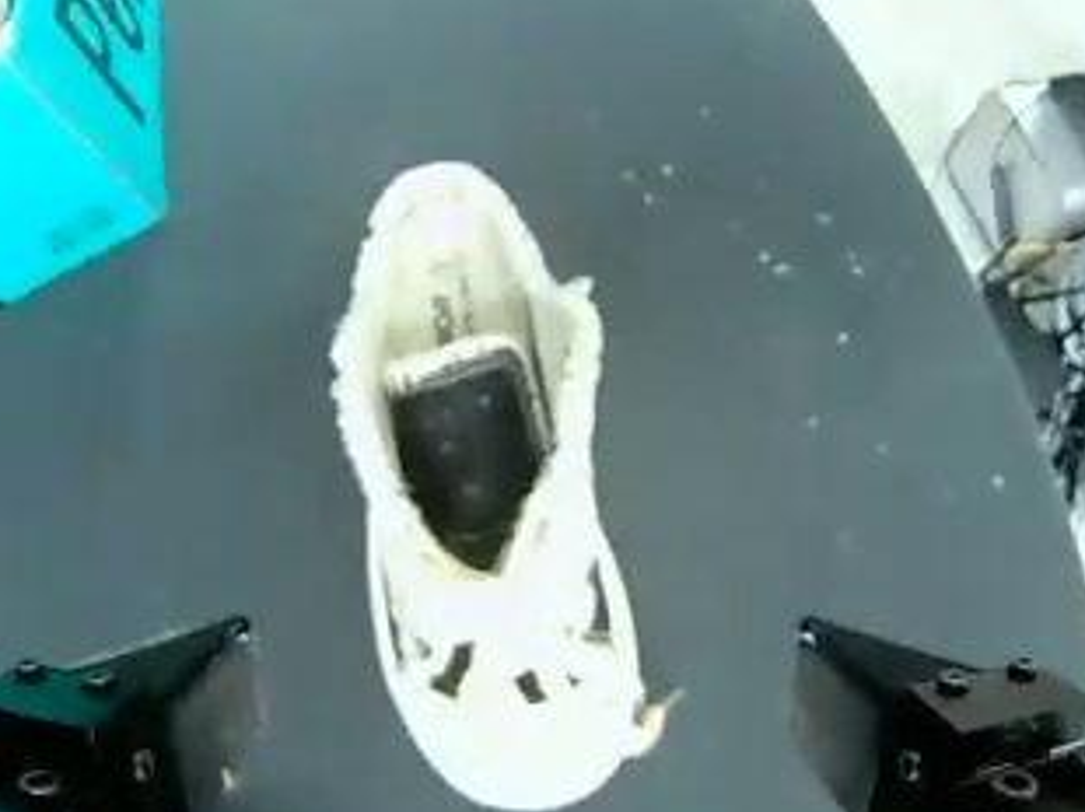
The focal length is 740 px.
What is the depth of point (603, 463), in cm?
31.7
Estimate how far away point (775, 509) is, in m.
0.303
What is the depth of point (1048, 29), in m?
1.243
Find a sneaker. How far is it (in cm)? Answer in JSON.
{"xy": [467, 355], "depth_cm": 24.8}
